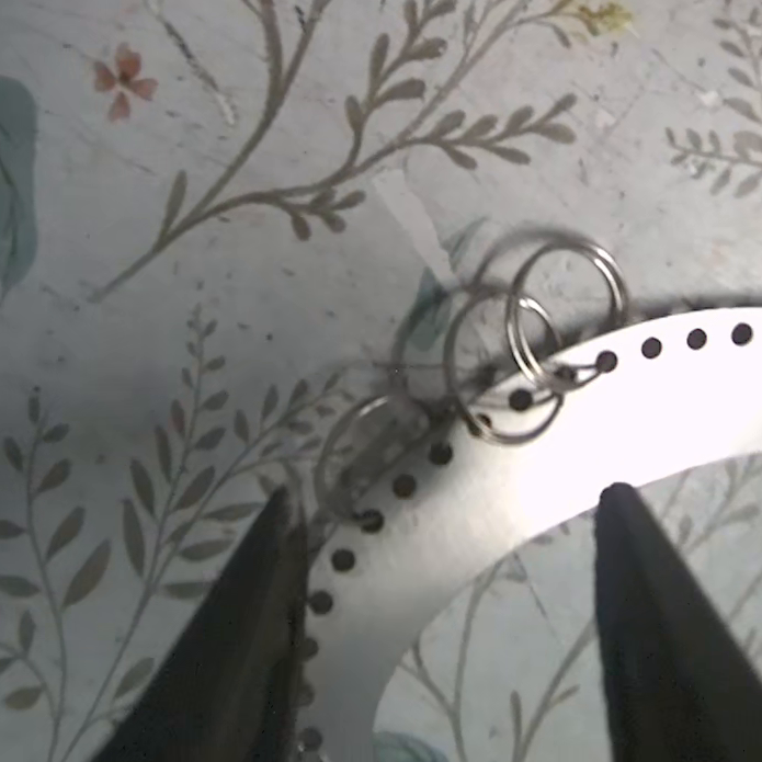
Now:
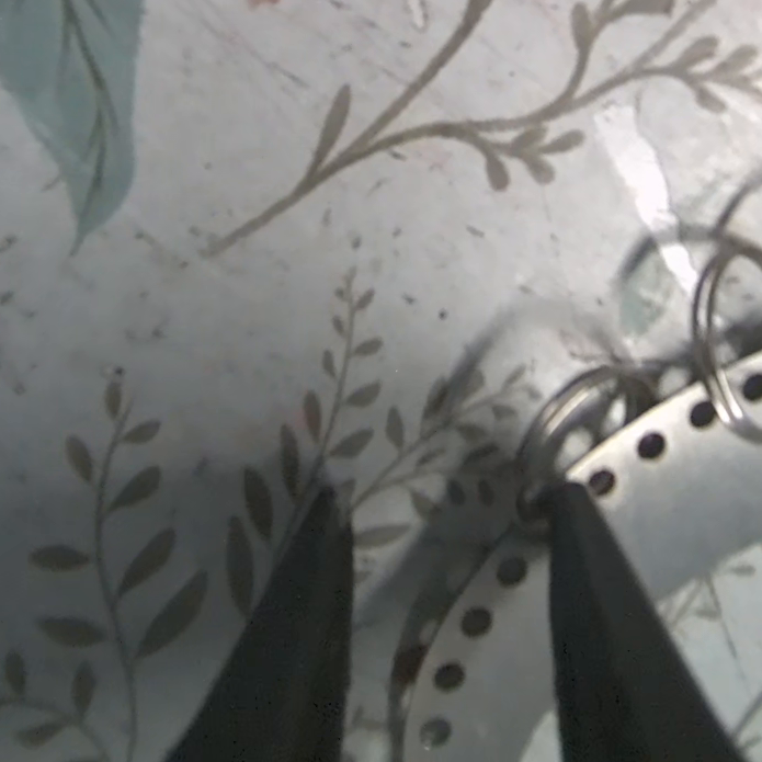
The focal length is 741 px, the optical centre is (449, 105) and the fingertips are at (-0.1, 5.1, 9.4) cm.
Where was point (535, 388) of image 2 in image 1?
[348, 392]
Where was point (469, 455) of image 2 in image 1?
[301, 447]
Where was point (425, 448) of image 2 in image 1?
[266, 442]
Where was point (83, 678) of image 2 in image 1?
[25, 622]
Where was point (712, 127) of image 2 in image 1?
[468, 180]
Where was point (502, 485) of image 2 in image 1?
[329, 472]
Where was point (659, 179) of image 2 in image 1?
[429, 223]
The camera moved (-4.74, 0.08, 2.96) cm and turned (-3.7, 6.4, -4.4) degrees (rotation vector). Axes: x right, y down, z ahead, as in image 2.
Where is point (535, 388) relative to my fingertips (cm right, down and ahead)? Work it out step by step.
Match in image 1: (348, 392)
Lens distortion: small
Without the rotation = (348, 392) rotated by (3.7, -6.4, 4.4) degrees = (245, 332)
Disparity in x = 245 - 535 = -290 px
Pixels from centre = 245 - 449 = -204 px
Depth = (focal length × move right - pixels from centre × move ahead) / disparity = (741 × (-4.74) - (-204) × 2.96) / (-290) = (-3512.34 - (-603.84)) / (-290) = -2908.5 / (-290) = 10.0 cm
Right of the camera ≈ 1.2 cm
Down from the camera ≈ 3.6 cm
From the fingertips = (right, down, depth) - fingertips = (1.2, 3.6, 10.0) - (-0.1, 5.1, 9.4) = (1.3, -1.5, 0.6) cm
Between the fingers? maybe
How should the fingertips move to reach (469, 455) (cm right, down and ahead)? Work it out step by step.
Match in image 1: (301, 447)
Lens distortion: small
Without the rotation = (301, 447) rotated by (3.7, -6.4, 4.4) degrees = (193, 385)
Disparity in x = 193 - 469 = -276 px
Pixels from centre = 193 - 449 = -256 px
Depth = (focal length × move right - pixels from centre × move ahead) / disparity = (741 × (-4.74) - (-256) × 2.96) / (-276) = (-3512.34 - (-757.76)) / (-276) = -2754.58 / (-276) = 10.0 cm
Right of the camera ≈ 0.3 cm
Down from the camera ≈ 4.4 cm
From the fingertips = (right, down, depth) - fingertips = (0.3, 4.4, 10.0) - (-0.1, 5.1, 9.4) = (0.4, -0.7, 0.6) cm
Between the fingers? maybe
